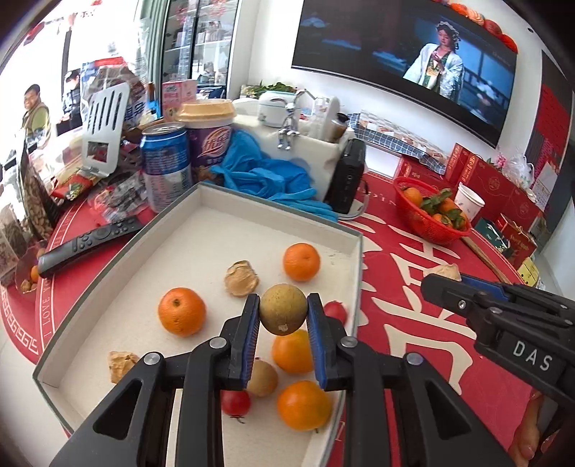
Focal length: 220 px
Ranking the blue can and the cherry tomato located at (x=236, y=402) by depth, the farther comes out as the blue can.
A grasp on the greenish-brown round fruit located at (x=282, y=305) requires a jaw opening of about 2 centimetres.
A string stretched from the blue can located at (x=166, y=169) to the greenish-brown round fruit located at (x=282, y=305) would measure 21 centimetres.
From the camera's viewpoint, the farther of the greenish-brown round fruit located at (x=282, y=305) and the white tray is the white tray.
